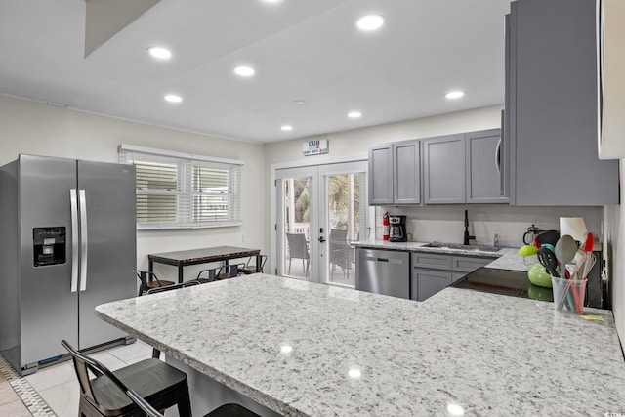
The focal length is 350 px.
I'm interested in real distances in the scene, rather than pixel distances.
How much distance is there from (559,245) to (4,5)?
3.02 meters

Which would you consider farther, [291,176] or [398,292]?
[291,176]

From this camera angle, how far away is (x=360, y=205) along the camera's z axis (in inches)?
202

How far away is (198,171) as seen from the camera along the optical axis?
5211 millimetres

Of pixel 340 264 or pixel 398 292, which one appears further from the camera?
pixel 340 264

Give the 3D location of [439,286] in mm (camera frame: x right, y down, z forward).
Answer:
(1366, 837, 3764)

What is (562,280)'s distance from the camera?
4.50ft

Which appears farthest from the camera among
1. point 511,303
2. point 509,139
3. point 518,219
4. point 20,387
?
point 518,219

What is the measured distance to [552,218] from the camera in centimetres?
371

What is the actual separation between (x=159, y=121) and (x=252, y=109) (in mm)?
1401

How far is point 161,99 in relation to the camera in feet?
12.1

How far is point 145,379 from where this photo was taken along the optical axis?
142 cm

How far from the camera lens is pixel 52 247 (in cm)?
305

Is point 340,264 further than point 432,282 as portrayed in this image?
Yes

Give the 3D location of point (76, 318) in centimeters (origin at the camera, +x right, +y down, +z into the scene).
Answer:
(-212, 99, 316)

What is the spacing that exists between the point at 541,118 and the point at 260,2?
1.27m

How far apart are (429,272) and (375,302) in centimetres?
252

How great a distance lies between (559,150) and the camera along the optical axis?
3.95 ft

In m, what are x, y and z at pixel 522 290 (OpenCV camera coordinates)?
(1.08, 0.42, 1.80)

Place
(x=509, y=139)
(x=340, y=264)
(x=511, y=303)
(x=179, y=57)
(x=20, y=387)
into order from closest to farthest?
(x=509, y=139), (x=511, y=303), (x=179, y=57), (x=20, y=387), (x=340, y=264)

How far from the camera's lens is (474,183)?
3873mm

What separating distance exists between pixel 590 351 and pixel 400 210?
3.77m

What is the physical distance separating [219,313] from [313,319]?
1.28ft
